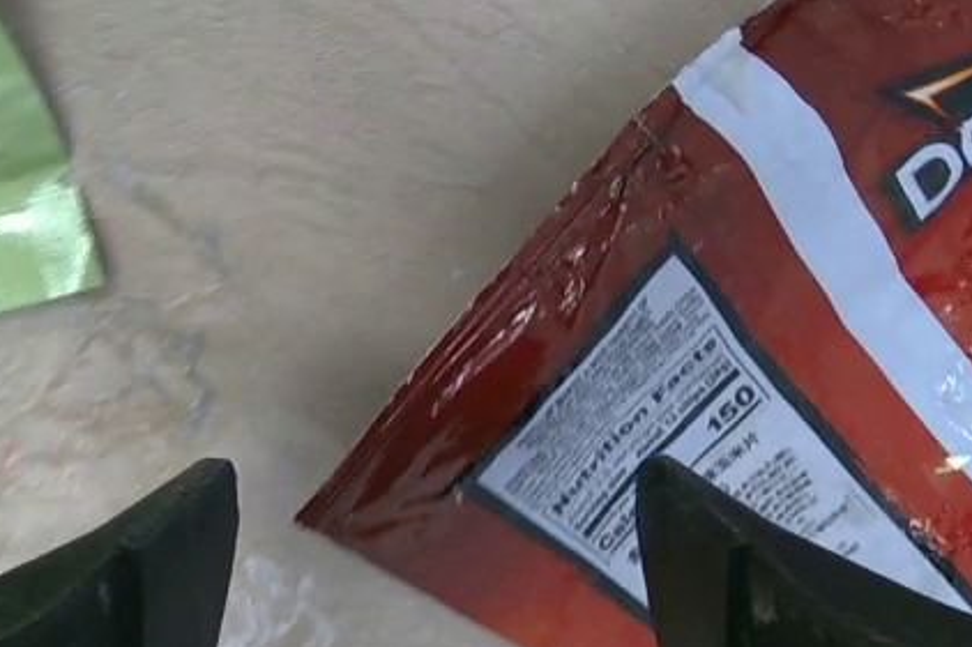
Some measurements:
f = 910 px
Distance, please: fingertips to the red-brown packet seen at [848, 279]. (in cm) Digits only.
9.0

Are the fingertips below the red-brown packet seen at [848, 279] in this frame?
yes

